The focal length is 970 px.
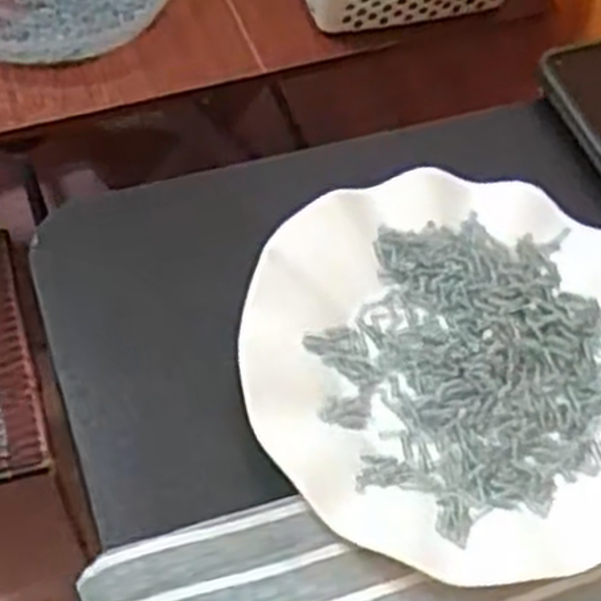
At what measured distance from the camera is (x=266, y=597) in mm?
362

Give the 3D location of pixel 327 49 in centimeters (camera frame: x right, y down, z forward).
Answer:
(2.4, -21.6, 82.6)

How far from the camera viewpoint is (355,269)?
1.404ft

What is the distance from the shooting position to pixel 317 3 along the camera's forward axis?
80.6cm

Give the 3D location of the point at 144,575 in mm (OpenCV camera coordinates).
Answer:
(-58, 102, 362)

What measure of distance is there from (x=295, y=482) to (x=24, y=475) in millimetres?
511

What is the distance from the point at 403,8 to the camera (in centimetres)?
80.9

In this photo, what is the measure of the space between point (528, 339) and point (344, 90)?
1.629ft

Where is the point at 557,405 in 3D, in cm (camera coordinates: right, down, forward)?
(10.8, 4.4, 40.5)

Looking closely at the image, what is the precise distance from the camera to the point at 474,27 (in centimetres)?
86.1

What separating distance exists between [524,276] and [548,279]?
0.013 metres

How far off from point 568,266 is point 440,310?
64mm

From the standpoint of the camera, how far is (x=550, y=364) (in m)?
0.412

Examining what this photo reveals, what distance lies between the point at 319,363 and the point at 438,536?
0.086 meters

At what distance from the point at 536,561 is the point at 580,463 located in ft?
0.162

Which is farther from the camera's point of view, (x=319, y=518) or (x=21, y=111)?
(x=21, y=111)

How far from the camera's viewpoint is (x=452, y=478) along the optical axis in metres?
0.385

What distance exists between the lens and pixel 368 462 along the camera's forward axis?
38.3 cm

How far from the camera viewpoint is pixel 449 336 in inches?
16.39
